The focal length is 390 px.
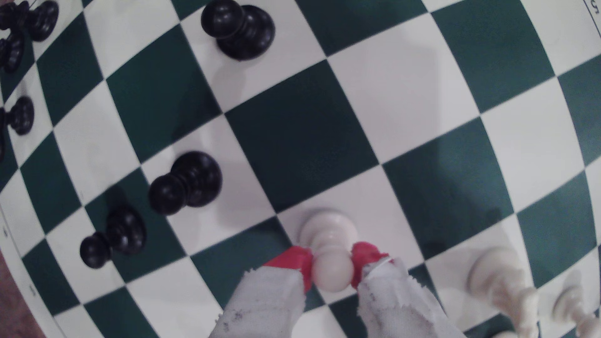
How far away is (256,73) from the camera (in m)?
0.117

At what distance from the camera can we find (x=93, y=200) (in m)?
0.130

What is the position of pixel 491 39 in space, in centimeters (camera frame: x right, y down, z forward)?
(5.8, -4.6, 10.8)

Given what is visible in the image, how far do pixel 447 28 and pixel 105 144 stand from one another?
128mm

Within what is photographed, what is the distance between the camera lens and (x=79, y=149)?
0.127 metres

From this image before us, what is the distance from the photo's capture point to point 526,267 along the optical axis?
12.2cm

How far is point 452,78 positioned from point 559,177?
56mm

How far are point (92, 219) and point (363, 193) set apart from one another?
107mm

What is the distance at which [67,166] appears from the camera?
0.129m

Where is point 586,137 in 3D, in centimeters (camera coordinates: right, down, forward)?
(10.3, -1.5, 11.0)

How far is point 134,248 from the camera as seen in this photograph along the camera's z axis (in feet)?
0.410

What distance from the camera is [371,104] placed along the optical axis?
0.116m

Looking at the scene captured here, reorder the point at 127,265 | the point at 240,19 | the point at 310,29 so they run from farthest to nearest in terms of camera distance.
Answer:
the point at 127,265, the point at 310,29, the point at 240,19

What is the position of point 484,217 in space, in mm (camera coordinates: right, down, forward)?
(57, 14, 120)

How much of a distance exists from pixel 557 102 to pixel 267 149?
10.4 centimetres

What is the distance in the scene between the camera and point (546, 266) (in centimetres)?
12.1

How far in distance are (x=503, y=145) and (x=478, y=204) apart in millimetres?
22

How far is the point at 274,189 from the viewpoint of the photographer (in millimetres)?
124

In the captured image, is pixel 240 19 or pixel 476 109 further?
pixel 476 109

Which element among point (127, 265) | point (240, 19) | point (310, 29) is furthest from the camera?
point (127, 265)

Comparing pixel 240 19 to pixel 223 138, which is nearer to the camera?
pixel 240 19

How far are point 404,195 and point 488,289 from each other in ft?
0.144

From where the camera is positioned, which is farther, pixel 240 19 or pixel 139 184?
pixel 139 184
